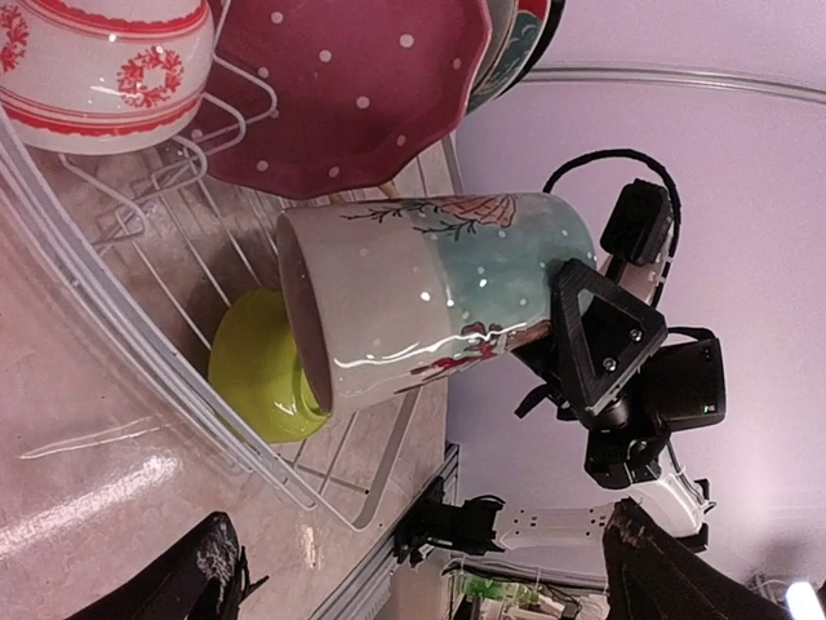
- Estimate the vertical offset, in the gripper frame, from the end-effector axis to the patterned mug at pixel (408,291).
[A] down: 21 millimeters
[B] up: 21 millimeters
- B
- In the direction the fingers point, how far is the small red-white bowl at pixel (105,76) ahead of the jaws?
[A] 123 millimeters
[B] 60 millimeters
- B
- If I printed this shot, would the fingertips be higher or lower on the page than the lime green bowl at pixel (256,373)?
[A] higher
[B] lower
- B
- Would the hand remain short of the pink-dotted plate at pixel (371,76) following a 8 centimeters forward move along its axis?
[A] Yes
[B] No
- A
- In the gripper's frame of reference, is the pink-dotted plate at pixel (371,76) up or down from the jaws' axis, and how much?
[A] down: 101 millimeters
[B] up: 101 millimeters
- B
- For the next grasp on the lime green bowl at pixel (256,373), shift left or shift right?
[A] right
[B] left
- B
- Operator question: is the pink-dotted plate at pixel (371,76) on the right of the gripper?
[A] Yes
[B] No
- B
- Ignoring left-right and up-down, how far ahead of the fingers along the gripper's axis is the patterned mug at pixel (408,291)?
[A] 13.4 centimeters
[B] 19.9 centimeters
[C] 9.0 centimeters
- C
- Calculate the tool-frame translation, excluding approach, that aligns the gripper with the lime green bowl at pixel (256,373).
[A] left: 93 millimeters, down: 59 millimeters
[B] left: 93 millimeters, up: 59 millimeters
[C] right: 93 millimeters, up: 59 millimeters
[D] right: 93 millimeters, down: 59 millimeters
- A
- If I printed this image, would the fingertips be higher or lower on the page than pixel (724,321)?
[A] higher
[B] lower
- B
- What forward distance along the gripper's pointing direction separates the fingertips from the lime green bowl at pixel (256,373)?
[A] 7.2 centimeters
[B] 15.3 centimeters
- B
